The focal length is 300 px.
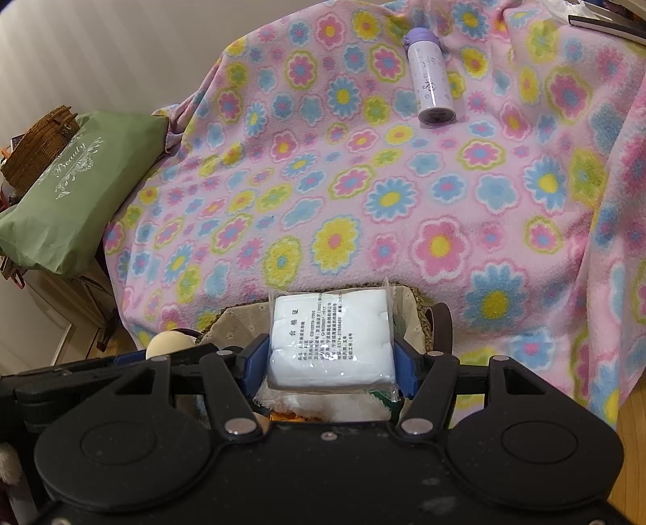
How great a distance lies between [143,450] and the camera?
4.1 centimetres

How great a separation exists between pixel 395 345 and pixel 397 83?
1.636 ft

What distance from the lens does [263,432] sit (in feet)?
0.180

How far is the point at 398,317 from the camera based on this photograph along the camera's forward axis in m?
0.276

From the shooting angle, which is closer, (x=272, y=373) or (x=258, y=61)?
(x=272, y=373)

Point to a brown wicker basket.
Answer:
(40, 145)

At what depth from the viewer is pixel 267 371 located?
0.117 meters

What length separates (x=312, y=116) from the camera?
1.719 feet

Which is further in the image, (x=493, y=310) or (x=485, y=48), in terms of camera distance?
(x=485, y=48)

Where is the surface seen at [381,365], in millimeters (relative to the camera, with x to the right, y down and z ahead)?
(19, 38, 112)

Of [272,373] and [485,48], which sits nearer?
[272,373]

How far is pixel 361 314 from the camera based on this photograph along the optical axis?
12.6 centimetres

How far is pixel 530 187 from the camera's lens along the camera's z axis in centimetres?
26.6

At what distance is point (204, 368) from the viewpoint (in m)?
0.082

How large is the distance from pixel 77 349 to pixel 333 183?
1.900 metres

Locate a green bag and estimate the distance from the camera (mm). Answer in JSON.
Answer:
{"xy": [76, 194], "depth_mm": 444}

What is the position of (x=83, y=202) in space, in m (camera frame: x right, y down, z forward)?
(-0.500, -0.130, 0.447)

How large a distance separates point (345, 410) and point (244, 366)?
138 millimetres

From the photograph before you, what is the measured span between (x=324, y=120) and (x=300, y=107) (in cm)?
5.5
